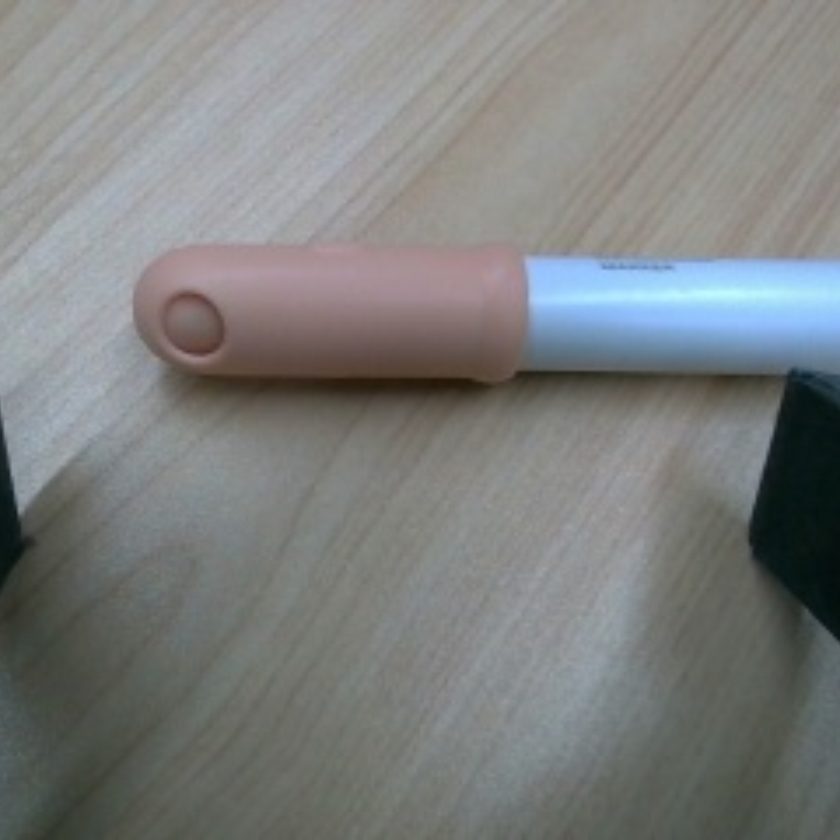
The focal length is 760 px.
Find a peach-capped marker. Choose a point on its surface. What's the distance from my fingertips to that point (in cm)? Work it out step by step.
Where the fingertips would meet: pixel (398, 464), depth ≈ 11.2 cm
Peach-capped marker: pixel (250, 309), depth ≈ 8.7 cm
Forward = object depth - fingertip depth = 8.7 - 11.2 = -2.5 cm
Right of the fingertips ≈ -1.9 cm
Down from the fingertips ≈ -1.9 cm
Straight-line distance = √(forward² + right² + down²) = √((-2.5)² + (-1.9)² + (-1.9)²) = 3.7 cm
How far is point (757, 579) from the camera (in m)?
0.093
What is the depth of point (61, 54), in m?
0.124
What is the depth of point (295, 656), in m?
0.089
